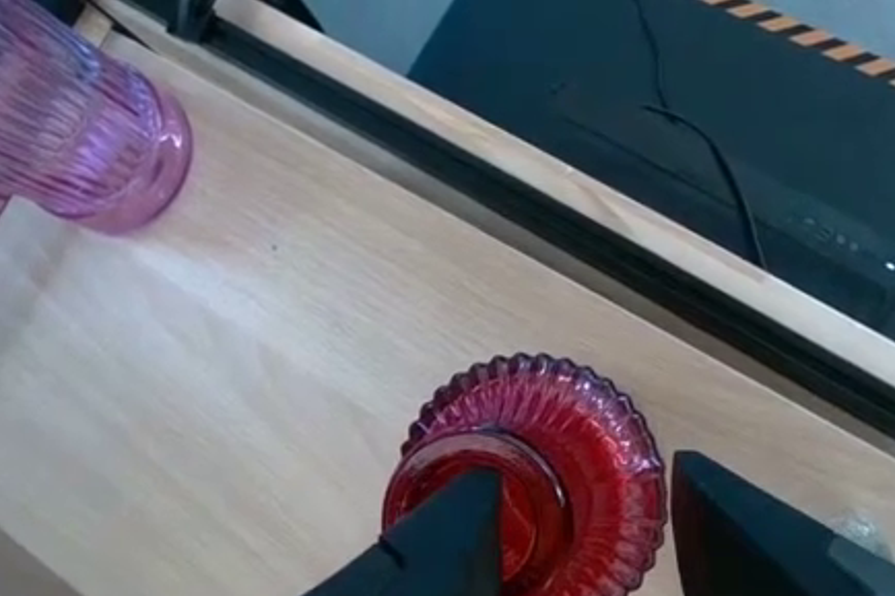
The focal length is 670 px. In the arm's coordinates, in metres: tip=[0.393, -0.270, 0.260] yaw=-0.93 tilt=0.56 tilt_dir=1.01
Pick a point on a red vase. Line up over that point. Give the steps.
Red vase: at (533, 489)
Where the gripper would land: (589, 482)
Gap right in the image ≈ -0.008 m
Gap up in the image ≈ 0.000 m
Image right, in the arm's axes = (cos(yaw), sin(yaw)) = (cos(-0.93), sin(-0.93)) = (0.598, -0.802)
Image up, in the arm's axes = (-sin(yaw), cos(yaw)) = (0.802, 0.598)
Move = gap right * image right + gap up * image up = -0.008 * (0.598, -0.802) + 0.000 * (0.802, 0.598) = (-0.005, 0.006) m
Target = tip + move = (0.393, -0.270) + (-0.005, 0.006) = (0.388, -0.264) m
Distance to move = sqrt((-0.005)^2 + 0.006^2) = 0.008 m
Lined up before the move (within 0.02 m)? 0.008 < 0.02, so yes
